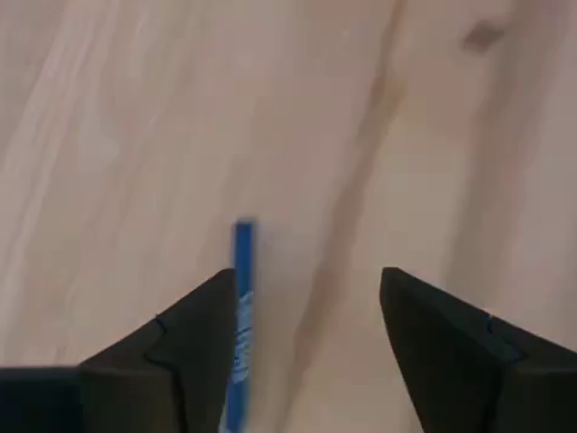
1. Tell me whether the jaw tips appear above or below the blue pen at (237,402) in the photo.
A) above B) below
A) above
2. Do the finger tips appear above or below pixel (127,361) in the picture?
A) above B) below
A) above
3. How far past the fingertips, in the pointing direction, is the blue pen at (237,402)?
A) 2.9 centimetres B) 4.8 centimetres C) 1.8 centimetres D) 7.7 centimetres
C) 1.8 centimetres
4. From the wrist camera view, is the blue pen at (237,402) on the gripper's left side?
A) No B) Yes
B) Yes
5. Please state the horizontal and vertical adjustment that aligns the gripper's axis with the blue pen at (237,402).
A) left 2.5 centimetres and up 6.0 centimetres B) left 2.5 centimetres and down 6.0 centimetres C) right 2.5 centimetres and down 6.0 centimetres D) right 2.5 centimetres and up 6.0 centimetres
B) left 2.5 centimetres and down 6.0 centimetres
